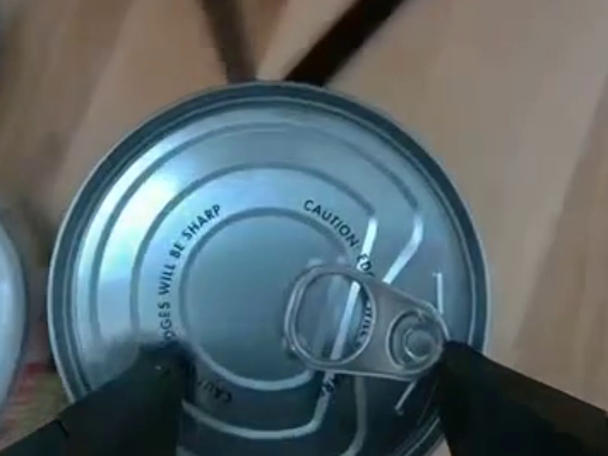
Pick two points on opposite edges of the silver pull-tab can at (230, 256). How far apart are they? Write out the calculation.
Actual size ≈ 8.6 cm
Edge pixels: (115, 147), (431, 448)
Size in pixels = √((431 - 115)² + (448 - 147)²) = 436 px
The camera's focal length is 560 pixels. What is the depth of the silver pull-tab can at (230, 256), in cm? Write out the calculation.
Distance = focal length · actual size / size in pixels = 560 · 8.6 / 436 = 11.0 cm
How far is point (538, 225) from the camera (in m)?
0.117
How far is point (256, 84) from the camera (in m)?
0.106
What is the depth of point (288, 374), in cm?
10.9
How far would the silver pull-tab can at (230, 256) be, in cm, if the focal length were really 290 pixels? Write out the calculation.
Distance = focal length · actual size / size in pixels = 290 · 8.6 / 436 = 5.7 cm
